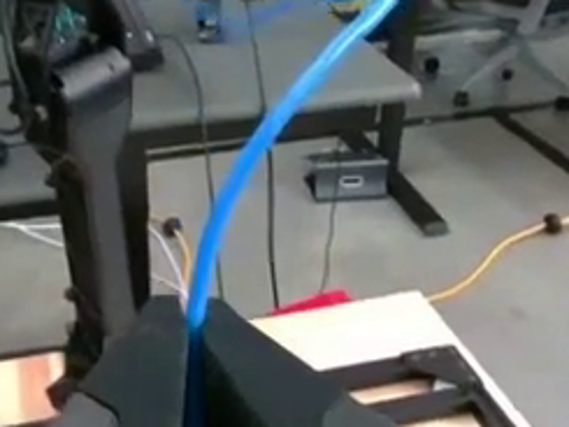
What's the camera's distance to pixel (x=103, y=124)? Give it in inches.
20.8 in.

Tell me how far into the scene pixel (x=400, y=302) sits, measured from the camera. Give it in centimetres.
95.6 cm.

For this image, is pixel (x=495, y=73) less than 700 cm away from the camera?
Yes.

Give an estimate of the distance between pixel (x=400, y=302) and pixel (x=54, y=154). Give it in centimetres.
54.6 cm.

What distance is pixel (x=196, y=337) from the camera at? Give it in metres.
0.091 m.

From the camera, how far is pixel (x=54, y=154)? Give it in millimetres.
524 mm.

